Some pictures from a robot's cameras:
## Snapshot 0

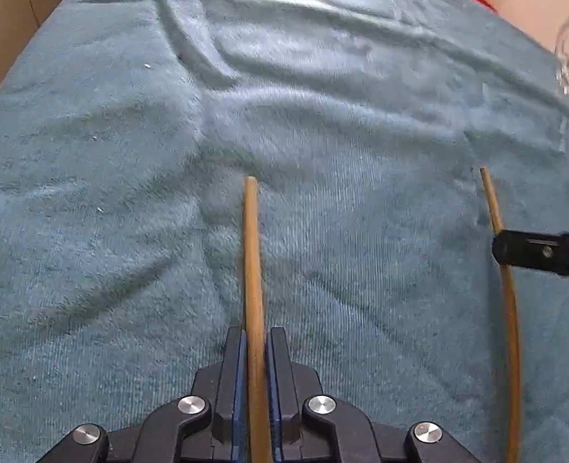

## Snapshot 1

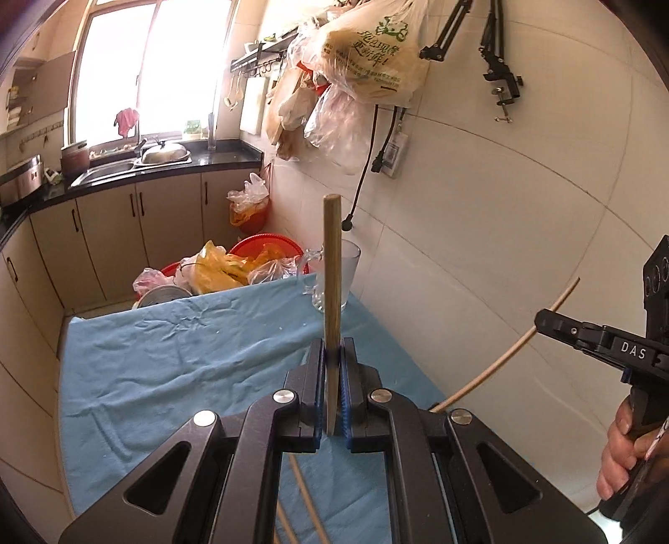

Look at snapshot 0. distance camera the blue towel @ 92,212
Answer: Approximately 0.130 m
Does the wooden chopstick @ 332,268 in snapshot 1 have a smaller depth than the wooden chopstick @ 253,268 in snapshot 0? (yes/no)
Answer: Yes
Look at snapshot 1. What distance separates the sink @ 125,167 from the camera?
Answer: Approximately 0.988 m
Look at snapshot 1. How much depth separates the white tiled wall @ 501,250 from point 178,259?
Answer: Approximately 0.907 m
